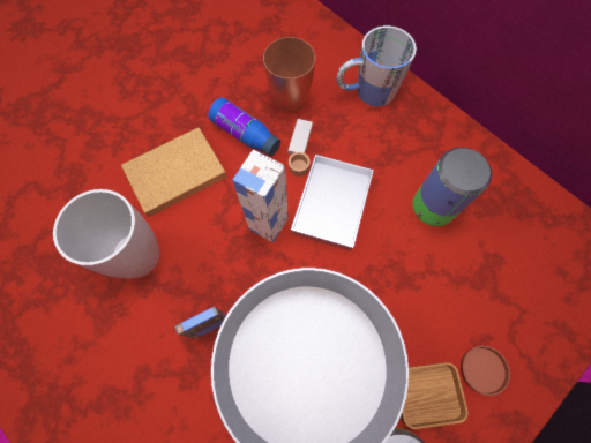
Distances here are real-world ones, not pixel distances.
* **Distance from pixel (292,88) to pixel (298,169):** 0.12 metres
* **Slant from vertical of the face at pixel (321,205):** 90°
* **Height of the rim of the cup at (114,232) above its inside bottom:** 0.12 metres
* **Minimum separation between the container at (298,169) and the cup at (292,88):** 0.08 metres
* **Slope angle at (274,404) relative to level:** 0°
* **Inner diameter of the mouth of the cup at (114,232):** 0.09 metres
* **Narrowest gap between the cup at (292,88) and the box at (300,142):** 0.02 metres
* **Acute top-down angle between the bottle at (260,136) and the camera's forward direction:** 53°
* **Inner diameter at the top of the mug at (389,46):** 0.07 metres
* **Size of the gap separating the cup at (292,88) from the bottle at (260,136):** 0.04 metres
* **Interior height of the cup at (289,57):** 0.10 metres
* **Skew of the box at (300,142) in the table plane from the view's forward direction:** 15°
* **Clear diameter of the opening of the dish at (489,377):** 0.06 metres
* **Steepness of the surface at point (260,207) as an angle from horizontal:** 90°
